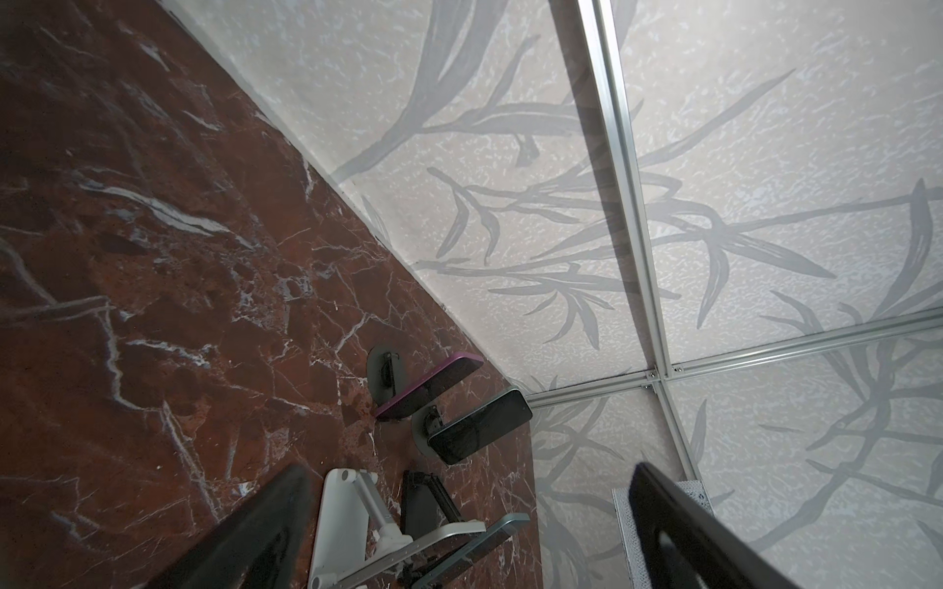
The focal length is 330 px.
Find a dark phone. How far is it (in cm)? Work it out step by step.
Pixel: (459, 438)
Opposite edges: (436, 452), (526, 401)
Size in pixels = sqrt((526 - 436)^2 + (452 - 401)^2) = 103 px
Real size ≈ 14.5 cm
Distance from the camera = focal length * real size / size in pixels = 330 * 14.5 / 103 = 46.5 cm
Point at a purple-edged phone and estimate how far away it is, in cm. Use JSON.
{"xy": [463, 362], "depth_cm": 40.3}
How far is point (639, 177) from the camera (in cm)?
46.4
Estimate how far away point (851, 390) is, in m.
0.709
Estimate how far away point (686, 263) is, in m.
0.636
